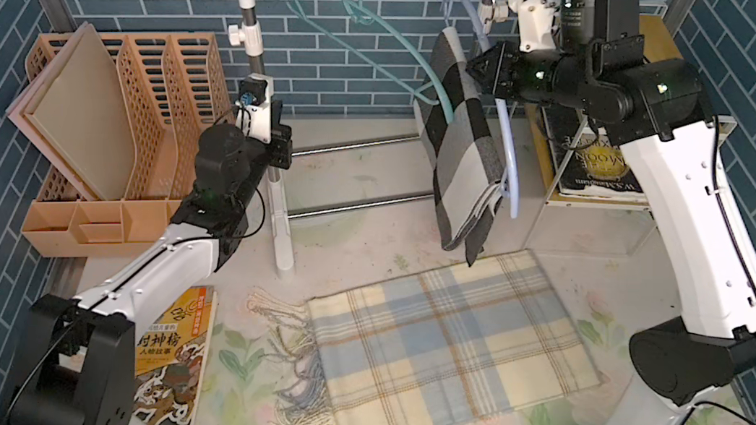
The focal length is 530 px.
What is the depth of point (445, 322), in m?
0.91
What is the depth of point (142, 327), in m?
0.51
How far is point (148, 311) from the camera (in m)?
0.51
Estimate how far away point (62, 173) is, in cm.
91.6
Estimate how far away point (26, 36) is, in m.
0.96
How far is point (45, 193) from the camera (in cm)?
100.7
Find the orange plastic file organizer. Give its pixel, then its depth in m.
(157, 108), 1.130 m
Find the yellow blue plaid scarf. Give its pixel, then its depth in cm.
(425, 353), 87.9 cm
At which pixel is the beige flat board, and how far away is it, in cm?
(87, 122), 96.9 cm
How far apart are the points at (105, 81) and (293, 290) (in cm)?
53.0
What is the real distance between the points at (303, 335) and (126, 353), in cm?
48.3
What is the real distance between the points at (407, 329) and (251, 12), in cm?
56.9
